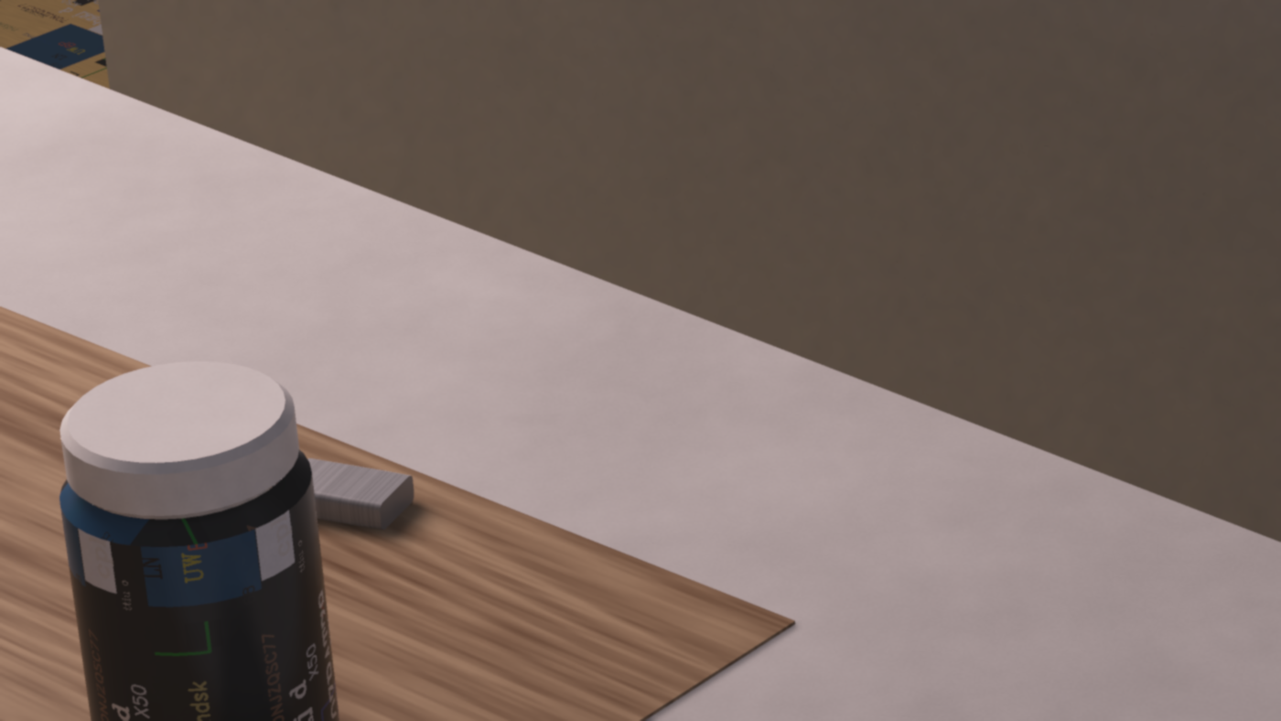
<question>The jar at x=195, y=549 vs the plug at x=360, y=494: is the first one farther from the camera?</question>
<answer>No.</answer>
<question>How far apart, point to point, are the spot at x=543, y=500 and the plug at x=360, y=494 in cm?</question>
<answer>5.1 cm.</answer>
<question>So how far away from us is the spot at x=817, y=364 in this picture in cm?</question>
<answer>117.6 cm.</answer>
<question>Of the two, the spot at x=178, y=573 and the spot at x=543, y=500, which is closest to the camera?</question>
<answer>The spot at x=178, y=573.</answer>
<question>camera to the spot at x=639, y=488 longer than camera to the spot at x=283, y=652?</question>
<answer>Yes.</answer>
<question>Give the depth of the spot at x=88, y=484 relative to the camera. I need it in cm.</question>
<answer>94.6 cm.</answer>
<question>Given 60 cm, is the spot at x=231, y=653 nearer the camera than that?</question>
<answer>No.</answer>
